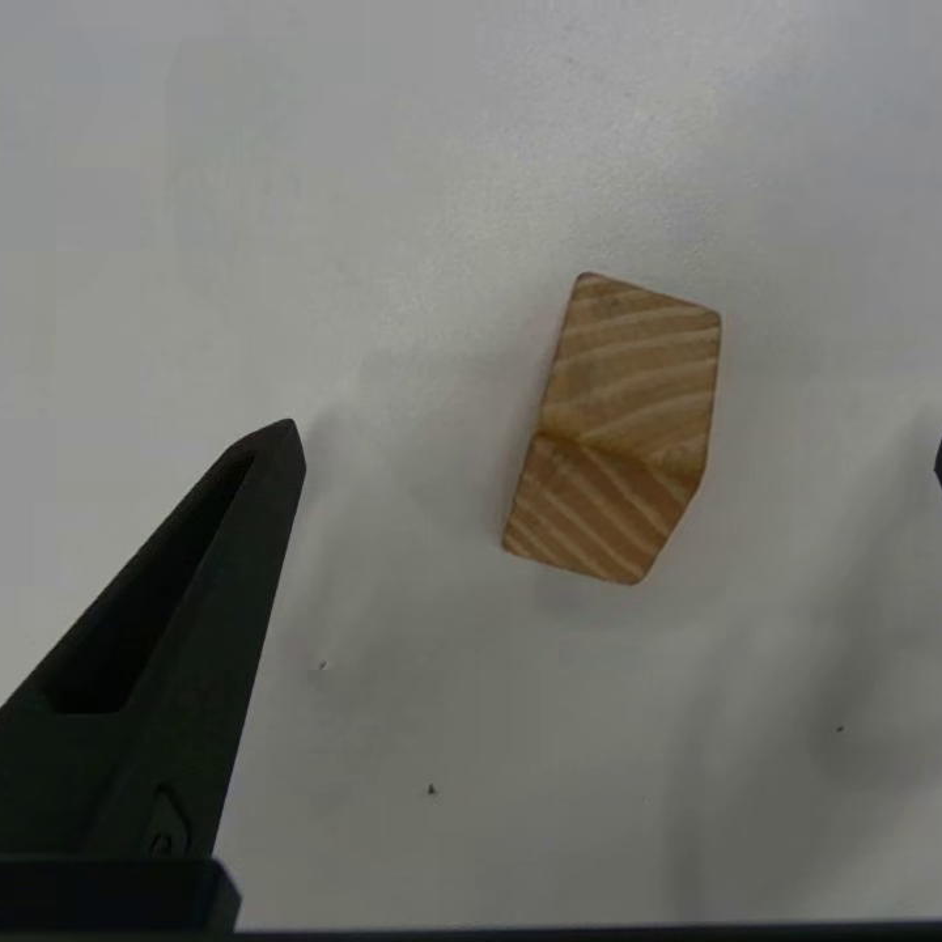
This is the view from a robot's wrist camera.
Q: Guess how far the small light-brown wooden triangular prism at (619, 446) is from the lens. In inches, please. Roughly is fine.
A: 5
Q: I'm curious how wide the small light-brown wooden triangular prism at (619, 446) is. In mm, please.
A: 24
